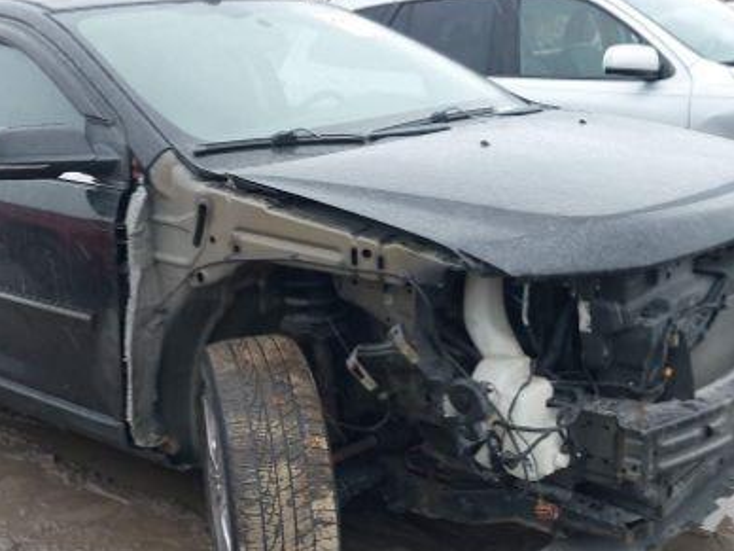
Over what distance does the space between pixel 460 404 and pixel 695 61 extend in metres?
4.13

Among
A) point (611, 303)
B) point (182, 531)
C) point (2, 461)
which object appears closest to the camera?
point (611, 303)

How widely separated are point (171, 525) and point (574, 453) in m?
1.68

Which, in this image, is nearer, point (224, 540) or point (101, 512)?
point (224, 540)

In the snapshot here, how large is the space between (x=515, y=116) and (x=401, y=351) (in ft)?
4.71

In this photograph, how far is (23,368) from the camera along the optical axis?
3472 millimetres

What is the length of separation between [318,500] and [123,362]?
0.80 meters

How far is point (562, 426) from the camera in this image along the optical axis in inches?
93.8

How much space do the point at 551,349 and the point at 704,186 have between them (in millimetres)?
623

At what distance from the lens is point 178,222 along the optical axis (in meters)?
2.85

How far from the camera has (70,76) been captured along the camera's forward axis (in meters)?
3.17

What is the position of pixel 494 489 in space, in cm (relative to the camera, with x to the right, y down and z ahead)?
(33, 55, 270)

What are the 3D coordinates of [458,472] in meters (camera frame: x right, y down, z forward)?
(0.25, 0.53, 2.81)

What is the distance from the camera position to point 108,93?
307 cm

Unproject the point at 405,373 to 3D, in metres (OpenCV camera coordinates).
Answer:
(0.09, 0.24, 2.56)

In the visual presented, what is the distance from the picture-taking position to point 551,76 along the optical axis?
641cm

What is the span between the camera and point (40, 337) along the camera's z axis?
333cm

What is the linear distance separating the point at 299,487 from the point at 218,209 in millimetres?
758

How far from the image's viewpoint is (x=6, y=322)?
3.44 meters

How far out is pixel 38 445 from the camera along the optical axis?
428cm

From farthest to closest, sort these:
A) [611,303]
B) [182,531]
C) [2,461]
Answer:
[2,461] → [182,531] → [611,303]

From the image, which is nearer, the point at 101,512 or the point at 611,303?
the point at 611,303

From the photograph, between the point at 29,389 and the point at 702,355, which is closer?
the point at 702,355
